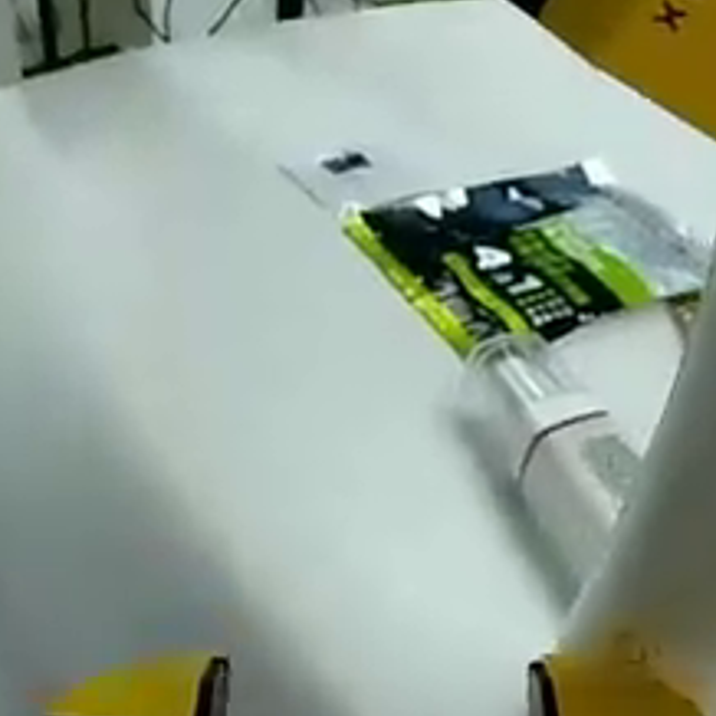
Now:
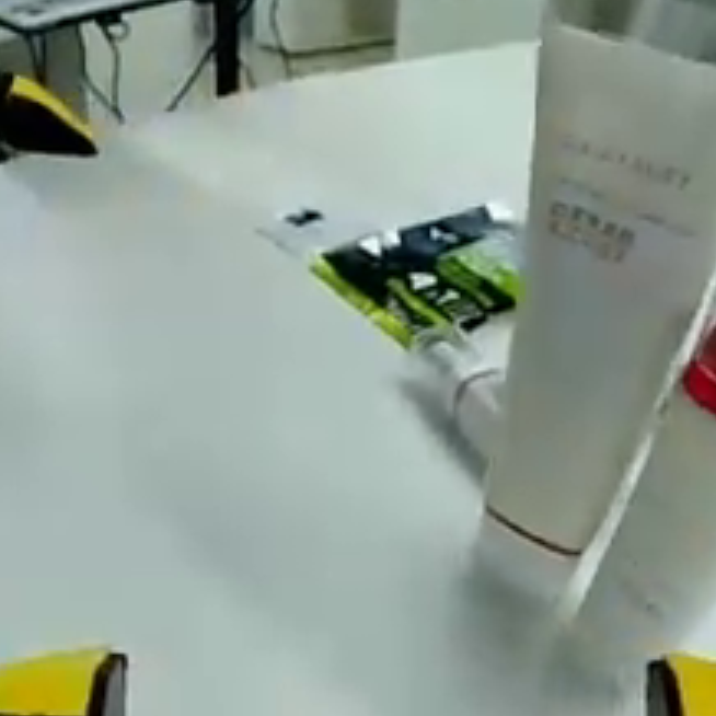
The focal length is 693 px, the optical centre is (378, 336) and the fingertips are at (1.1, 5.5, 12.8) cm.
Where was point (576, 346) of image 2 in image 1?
out of view
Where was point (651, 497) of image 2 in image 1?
out of view
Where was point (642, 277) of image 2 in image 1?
out of view
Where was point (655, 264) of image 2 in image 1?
out of view
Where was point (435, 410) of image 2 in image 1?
[496, 465]
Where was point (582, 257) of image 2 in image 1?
out of view
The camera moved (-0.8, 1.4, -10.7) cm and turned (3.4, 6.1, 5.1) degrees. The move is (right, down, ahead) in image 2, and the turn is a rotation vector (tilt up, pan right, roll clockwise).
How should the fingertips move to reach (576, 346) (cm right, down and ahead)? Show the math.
Same point in image 1: out of view, so can't triangulate
Depth by eye: about 18.1 cm
Right of the camera = (x - centre x) * depth / focal length = (576 - 378) * 18.1 / 693 = 5.2 cm
Down from the camera = (y - centre y) * depth / focal length = (346 - 336) * 18.1 / 693 = 0.3 cm
From the fingertips = (right, down, depth) - fingertips = (5.2, 0.3, 18.1) - (1.1, 5.5, 12.8) = (4.1, -5.2, 5.3) cm
Would closing now pinch that exact spot? no
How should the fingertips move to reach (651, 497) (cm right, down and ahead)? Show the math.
Same point in image 1: out of view, so can't triangulate
Depth by eye: about 16.6 cm
Right of the camera: about 7.1 cm
Down from the camera: about 4.2 cm
From the fingertips = (right, down, depth) - fingertips = (7.1, 4.2, 16.6) - (1.1, 5.5, 12.8) = (6.0, -1.3, 3.8) cm
Would closing now pinch that exact spot? no
